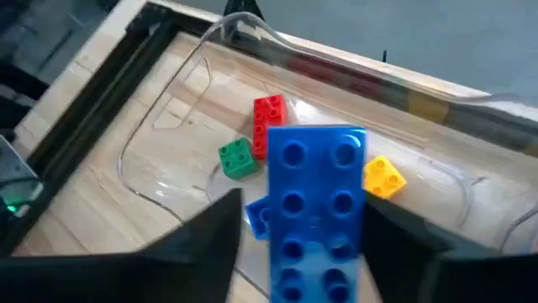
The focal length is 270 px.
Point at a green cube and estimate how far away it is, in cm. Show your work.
Pixel: (239, 164)
Edge pixels: (230, 142), (244, 176)
Apparent span = sqrt((244 - 230)**2 + (176 - 142)**2) = 37 px
Actual span ~ 3.9 cm
Depth = focal length * actual span / apparent span = 270 * 3.9 / 37 = 28.5 cm
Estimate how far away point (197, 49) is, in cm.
38.9
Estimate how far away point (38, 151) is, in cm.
38.7
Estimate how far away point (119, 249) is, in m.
0.309
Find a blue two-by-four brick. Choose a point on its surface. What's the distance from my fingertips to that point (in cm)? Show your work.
Where the fingertips would meet: pixel (300, 199), depth ~ 10.9 cm
Blue two-by-four brick: pixel (314, 154), depth ~ 8.8 cm
Ahead = object depth - fingertip depth = 8.8 - 10.9 = -2.1 cm
Right of the fingertips ~ 0.2 cm
Down from the fingertips ~ -1.8 cm
Straight-line distance = sqrt(ahead**2 + right**2 + down**2) = sqrt((-2.1)**2 + 0.2**2 + (-1.8)**2) = 2.8 cm
